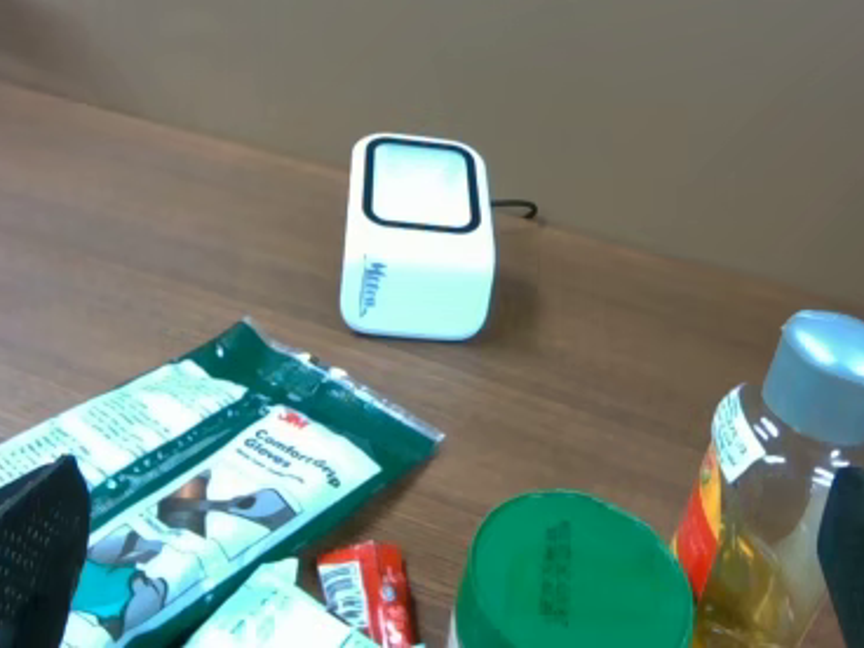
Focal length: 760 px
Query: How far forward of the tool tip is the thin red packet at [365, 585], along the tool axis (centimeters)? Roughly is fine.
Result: 13 centimeters
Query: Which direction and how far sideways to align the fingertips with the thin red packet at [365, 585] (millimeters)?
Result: Left by 35 millimeters
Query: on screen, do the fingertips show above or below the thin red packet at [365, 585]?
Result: Above
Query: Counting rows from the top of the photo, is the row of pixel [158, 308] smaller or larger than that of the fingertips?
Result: Smaller
